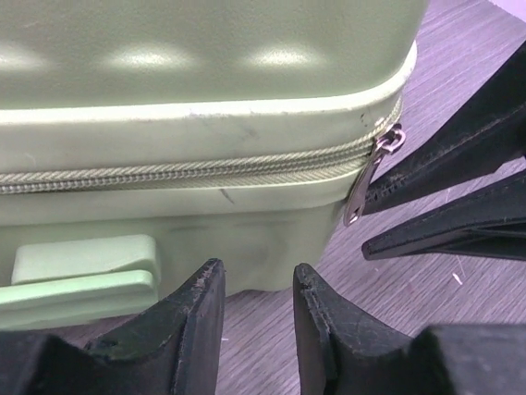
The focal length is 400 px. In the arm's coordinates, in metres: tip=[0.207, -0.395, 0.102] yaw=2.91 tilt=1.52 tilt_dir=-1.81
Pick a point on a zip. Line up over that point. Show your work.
Zip: pixel (321, 164)
Where the gripper would land: (239, 350)
Offset right in the image ≈ 0.014 m
Offset up in the image ≈ 0.012 m
Image right, in the arm's axes = (cos(yaw), sin(yaw)) = (cos(2.91), sin(2.91)) = (-0.973, 0.230)
Image up, in the arm's axes = (-sin(yaw), cos(yaw)) = (-0.230, -0.973)
Move = offset right × image right + offset up × image up = 0.014 × (-0.973, 0.230) + 0.012 × (-0.230, -0.973) = (-0.016, -0.008) m
Target = tip + move = (0.207, -0.395) + (-0.016, -0.008) = (0.191, -0.403) m
Distance to move = √((-0.016)² + (-0.008)²) = 0.018 m
Lined up before moving (within 0.02 m)? 0.018 < 0.02, so yes
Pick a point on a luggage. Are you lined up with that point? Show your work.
Luggage: pixel (119, 141)
Where the gripper would land: (239, 350)
Offset right in the image ≈ -0.042 m
Offset up in the image ≈ -0.001 m
Image right, in the arm's axes = (cos(yaw), sin(yaw)) = (cos(2.91), sin(2.91)) = (-0.973, 0.230)
Image up, in the arm's axes = (-sin(yaw), cos(yaw)) = (-0.230, -0.973)
Move = offset right × image right + offset up × image up = -0.042 × (-0.973, 0.230) + (-0.001) × (-0.230, -0.973) = (0.041, -0.009) m
Target = tip + move = (0.207, -0.395) + (0.041, -0.009) = (0.248, -0.404) m
Distance to move = √(0.041² + (-0.009)²) = 0.042 m
Lined up (within 0.02 m)? 0.042 ≥ 0.02, so no
